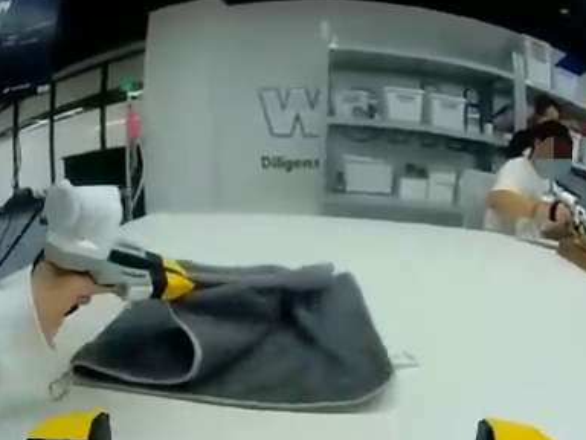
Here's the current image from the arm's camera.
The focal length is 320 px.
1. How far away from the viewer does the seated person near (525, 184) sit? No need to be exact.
4 ft.
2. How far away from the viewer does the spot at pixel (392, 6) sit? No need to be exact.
8 ft.
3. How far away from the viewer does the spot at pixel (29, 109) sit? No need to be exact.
11 ft.
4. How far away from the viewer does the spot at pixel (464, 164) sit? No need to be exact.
9 ft.
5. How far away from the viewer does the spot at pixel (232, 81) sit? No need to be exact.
9 ft.
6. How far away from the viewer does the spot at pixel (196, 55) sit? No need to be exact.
9 ft.
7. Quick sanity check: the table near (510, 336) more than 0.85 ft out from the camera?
Yes.
